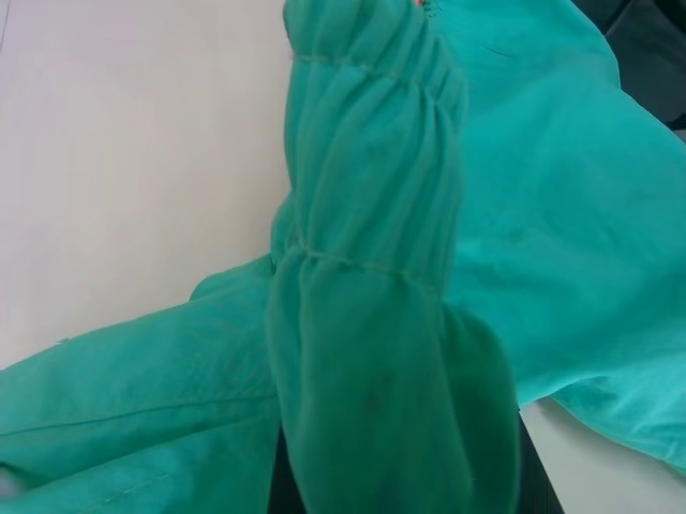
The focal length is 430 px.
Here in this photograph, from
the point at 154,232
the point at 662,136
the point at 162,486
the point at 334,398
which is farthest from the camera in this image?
the point at 154,232

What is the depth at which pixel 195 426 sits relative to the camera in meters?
0.11

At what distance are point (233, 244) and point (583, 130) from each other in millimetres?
162

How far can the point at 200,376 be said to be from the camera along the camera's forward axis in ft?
0.38

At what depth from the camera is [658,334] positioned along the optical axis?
0.13 meters

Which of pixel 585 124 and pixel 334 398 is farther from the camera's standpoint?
pixel 585 124

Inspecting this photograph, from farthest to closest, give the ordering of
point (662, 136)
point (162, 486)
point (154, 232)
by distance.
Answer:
point (154, 232) > point (662, 136) > point (162, 486)

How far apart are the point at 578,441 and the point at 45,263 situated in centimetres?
25.9

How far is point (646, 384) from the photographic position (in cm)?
13.3

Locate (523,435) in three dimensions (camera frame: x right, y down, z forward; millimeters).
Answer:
(30, 29, 69)

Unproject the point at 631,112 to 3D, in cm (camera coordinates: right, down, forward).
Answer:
(11.2, -5.7, 16.0)

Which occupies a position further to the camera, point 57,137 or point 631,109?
point 57,137

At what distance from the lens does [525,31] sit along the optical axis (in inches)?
7.49

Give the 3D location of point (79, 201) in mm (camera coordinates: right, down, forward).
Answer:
(-150, -34, 240)

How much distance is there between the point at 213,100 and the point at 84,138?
8.5 cm

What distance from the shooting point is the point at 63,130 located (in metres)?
0.27

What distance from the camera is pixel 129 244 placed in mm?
221

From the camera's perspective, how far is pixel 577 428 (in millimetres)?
147

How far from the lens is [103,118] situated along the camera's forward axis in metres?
0.27

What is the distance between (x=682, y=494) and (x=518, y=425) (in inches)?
4.61

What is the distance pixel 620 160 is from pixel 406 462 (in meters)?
0.14

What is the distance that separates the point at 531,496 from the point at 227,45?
311 mm

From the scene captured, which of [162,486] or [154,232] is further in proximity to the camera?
[154,232]
